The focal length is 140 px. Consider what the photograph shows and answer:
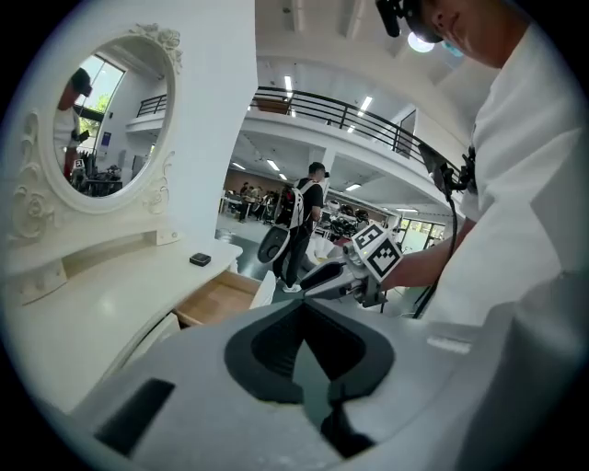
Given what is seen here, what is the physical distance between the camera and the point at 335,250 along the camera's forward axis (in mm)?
3078

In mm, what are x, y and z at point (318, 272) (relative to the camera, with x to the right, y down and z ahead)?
(45, 82, 281)

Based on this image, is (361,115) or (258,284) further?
(361,115)

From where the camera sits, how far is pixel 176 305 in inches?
11.53

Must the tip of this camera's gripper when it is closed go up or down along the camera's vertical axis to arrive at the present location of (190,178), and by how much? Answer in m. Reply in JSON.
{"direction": "up", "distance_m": 0.386}

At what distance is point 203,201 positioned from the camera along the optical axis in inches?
35.35

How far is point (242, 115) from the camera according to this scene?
0.961 meters

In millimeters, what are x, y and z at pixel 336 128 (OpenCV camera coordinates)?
(890, -2394, 2641)

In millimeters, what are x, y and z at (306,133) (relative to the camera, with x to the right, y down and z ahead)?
(220, -2242, 2713)

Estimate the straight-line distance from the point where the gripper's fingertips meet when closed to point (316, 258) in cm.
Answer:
277.2

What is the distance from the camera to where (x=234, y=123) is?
0.914m

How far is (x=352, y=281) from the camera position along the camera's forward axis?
0.757 feet

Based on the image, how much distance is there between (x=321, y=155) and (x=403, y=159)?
211.4cm

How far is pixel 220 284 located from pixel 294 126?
3.401 meters

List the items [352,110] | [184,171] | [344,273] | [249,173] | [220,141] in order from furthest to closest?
[249,173], [352,110], [220,141], [184,171], [344,273]

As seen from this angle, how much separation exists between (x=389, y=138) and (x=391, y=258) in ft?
14.112

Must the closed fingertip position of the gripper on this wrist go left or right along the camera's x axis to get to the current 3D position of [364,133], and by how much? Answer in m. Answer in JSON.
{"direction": "right", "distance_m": 1.708}

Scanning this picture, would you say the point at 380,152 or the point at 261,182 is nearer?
the point at 380,152

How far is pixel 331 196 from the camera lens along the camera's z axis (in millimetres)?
4939

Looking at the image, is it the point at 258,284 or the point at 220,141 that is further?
the point at 220,141

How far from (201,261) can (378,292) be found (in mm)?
584

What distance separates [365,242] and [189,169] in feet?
3.099

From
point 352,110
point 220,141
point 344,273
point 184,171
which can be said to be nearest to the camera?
point 344,273

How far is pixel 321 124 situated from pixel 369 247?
3495 mm

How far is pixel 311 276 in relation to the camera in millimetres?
282

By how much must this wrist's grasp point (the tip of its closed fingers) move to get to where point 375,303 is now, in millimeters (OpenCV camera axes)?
(157, 94, 143)

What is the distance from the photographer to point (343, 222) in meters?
3.276
